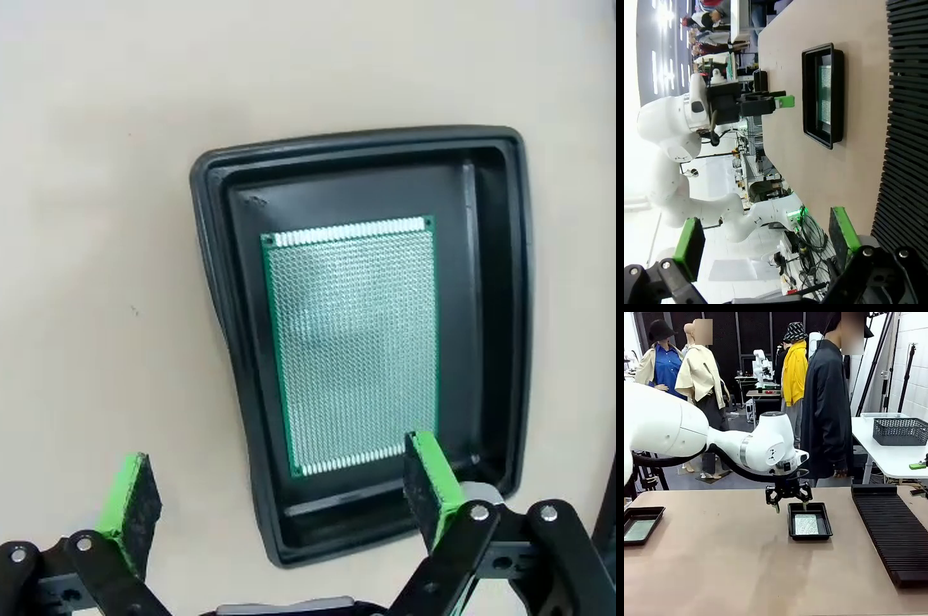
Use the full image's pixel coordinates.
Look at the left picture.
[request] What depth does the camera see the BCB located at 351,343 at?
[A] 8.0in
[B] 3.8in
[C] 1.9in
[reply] A
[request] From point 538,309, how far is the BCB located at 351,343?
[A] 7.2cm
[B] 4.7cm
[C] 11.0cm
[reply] C
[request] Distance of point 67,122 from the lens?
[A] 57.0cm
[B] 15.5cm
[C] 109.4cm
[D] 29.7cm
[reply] B
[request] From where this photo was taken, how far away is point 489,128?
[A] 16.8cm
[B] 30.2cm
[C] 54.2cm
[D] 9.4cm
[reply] A
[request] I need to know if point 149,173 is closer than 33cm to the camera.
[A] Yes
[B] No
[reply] A
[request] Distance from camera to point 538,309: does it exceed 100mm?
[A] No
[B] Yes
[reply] B
